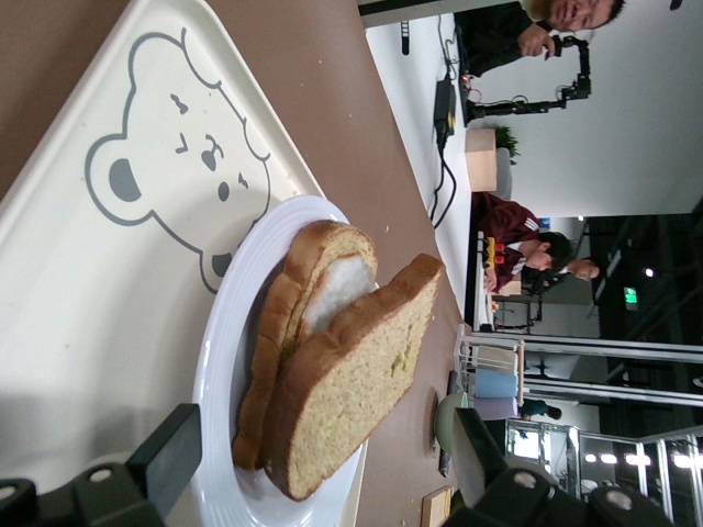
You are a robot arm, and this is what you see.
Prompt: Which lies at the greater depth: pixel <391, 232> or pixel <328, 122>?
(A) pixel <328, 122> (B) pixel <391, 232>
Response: (B)

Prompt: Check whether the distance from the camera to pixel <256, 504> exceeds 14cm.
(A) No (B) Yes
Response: (B)

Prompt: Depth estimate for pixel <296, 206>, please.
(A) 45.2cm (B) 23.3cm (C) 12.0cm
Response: (B)

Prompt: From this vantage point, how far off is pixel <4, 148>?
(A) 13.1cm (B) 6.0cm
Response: (A)

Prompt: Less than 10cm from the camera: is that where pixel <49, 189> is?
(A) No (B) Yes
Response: (A)

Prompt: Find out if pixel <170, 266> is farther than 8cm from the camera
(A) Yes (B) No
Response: (A)

